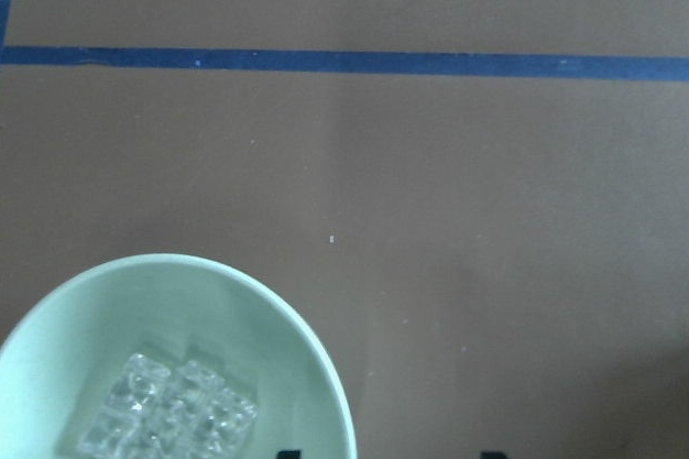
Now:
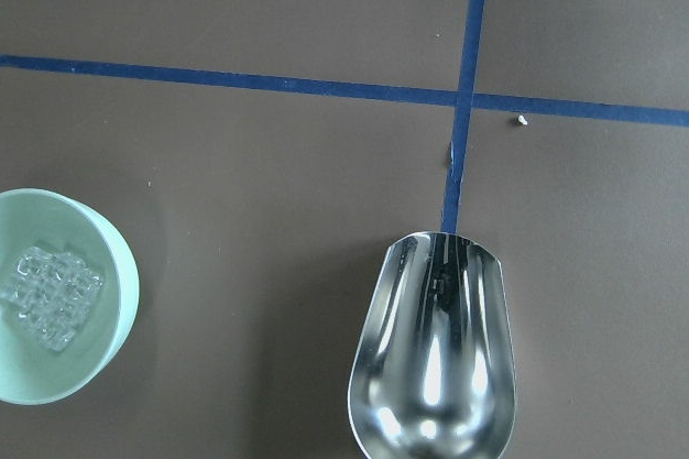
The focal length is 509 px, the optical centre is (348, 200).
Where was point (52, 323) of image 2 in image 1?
out of view
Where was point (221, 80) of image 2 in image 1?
[450, 66]
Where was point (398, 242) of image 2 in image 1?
out of view
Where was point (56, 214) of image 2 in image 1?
[180, 296]
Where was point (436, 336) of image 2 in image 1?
out of view
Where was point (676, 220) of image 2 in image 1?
out of view
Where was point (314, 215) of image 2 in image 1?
[639, 282]
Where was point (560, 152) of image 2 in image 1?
out of view
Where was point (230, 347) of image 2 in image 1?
out of view
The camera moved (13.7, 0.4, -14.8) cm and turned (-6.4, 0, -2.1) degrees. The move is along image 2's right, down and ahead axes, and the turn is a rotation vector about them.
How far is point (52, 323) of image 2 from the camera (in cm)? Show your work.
In image 1: out of view, so can't triangulate
Depth by eye ≈ 36.4 cm
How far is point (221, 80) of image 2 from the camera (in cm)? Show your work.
In image 1: (450, 66)
Lens distortion: small
Without the rotation = (450, 66) rotated by (6.4, 0, 2.1) degrees = (460, 7)
Parallax in x = 460 - 221 = 239 px
Pixels from centre = 460 - 348 = 112 px
Depth = (focal length * move right - pixels from centre * move ahead) / parallax = (509 * 13.7 - 112 * (-14.8)) / 239 = (6973.3 - (-1657.6)) / 239 = 8630.9 / 239 = 36.1 cm
